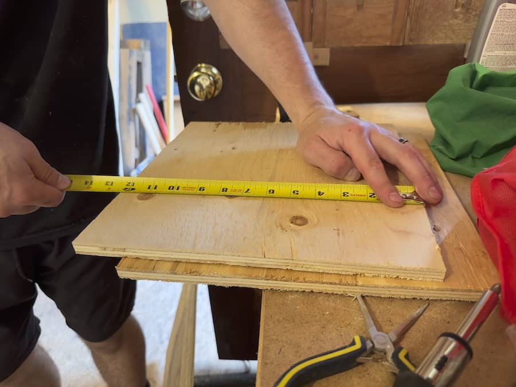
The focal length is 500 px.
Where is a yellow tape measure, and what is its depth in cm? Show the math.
Location: (235, 189)
Edges: (66, 175), (422, 203)
Size in pixels = sqrt((422 - 66)^2 + (203 - 175)^2) = 357 px
True size: about 38.0 cm
Depth = focal length * true size / size in pixels = 500 * 38.0 / 357 = 53.2 cm
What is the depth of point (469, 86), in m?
0.576
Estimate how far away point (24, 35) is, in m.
0.607
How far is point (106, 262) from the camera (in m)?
0.733
